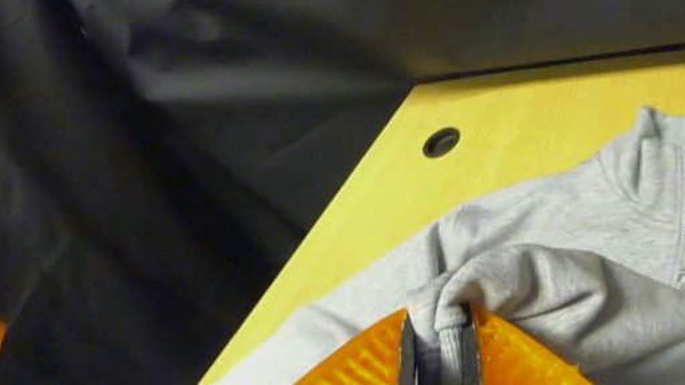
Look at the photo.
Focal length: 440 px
Prompt: Which sits closer to the camera, the spot at <344, 213> or the spot at <385, 380>, in this frame?
Response: spot at <385, 380>

Prompt: Ranking the spot at <299, 13> and the black cloth wall located at <135, 80> by distance from the camera, which comes out farther?
Response: black cloth wall located at <135, 80>

Prompt: Looking at this photo, what's the depth of the spot at <227, 23> (cm)? Digits only.
Response: 59.5

Prompt: If you measured from the camera, would the spot at <293, 300> or the spot at <463, 297> be closer?
Response: spot at <463, 297>

